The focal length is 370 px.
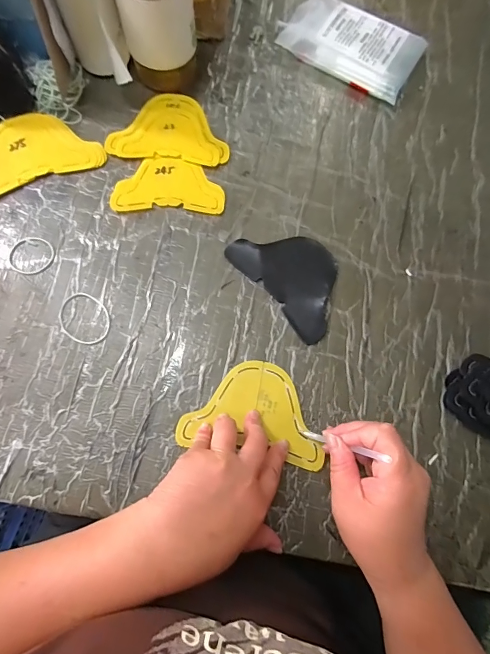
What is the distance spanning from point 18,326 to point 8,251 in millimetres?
89

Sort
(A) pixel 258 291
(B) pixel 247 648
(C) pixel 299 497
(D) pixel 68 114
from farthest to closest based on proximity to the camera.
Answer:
1. (D) pixel 68 114
2. (A) pixel 258 291
3. (C) pixel 299 497
4. (B) pixel 247 648

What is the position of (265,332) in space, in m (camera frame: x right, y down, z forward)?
(0.022, 0.005, 0.396)

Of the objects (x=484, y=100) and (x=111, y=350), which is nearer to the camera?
(x=111, y=350)

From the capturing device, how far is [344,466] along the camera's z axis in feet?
0.965

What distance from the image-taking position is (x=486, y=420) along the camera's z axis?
0.341m

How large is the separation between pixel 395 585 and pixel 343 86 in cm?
54.5

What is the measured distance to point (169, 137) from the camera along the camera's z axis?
1.476 ft

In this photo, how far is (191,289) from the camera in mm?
404

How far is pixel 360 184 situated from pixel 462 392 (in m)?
0.260

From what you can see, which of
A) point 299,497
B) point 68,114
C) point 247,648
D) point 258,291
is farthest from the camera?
point 68,114

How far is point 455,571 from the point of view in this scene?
0.334 metres

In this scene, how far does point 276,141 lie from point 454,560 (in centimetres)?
48.4

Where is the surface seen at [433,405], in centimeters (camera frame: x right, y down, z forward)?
(19.2, 8.0, 37.8)

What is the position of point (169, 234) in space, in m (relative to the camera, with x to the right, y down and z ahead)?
(-0.086, -0.105, 0.421)

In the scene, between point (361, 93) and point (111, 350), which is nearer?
point (111, 350)

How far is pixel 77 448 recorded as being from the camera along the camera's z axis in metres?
0.351

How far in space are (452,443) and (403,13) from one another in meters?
0.578

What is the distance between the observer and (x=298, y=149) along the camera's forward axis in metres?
0.458

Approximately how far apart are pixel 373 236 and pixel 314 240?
7.0cm

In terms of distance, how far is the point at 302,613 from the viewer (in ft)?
1.092

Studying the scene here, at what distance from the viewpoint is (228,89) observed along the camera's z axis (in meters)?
0.477

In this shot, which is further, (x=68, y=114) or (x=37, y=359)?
(x=68, y=114)
